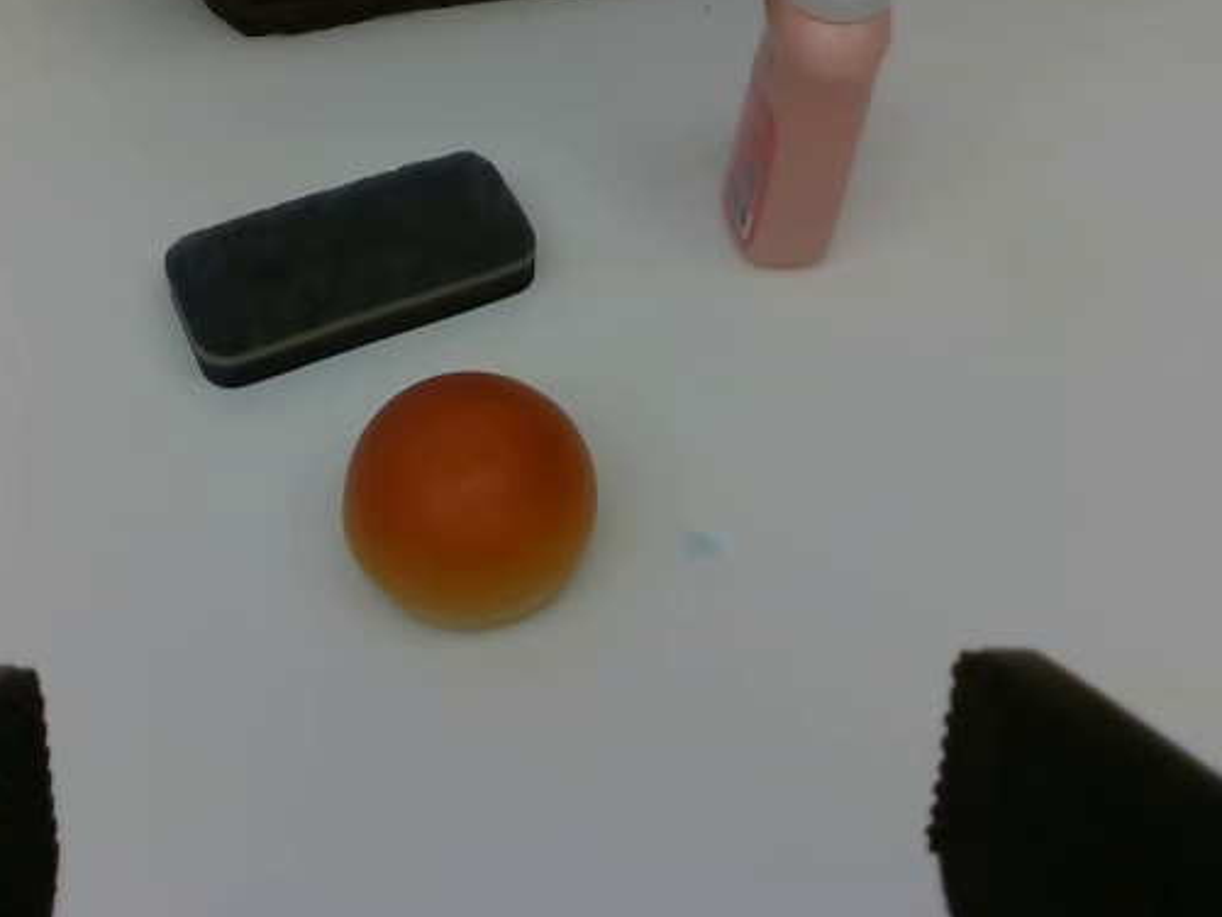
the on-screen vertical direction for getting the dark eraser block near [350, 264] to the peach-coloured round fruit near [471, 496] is down
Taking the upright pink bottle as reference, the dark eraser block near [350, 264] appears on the left side in the photo.
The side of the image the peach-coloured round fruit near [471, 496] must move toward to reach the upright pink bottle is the right.
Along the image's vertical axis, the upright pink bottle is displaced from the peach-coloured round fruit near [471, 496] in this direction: up.
